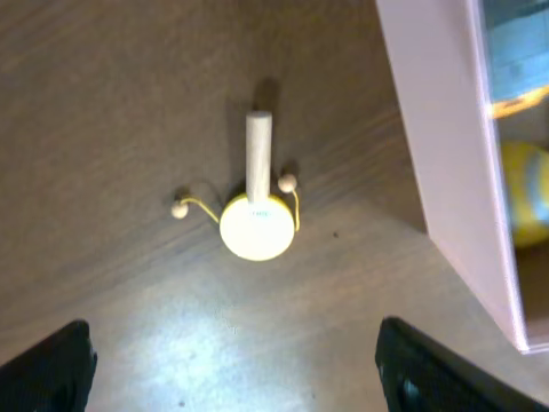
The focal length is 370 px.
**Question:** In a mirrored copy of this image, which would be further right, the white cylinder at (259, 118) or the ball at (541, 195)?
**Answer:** the white cylinder

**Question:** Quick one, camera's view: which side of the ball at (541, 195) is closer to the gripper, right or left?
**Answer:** left

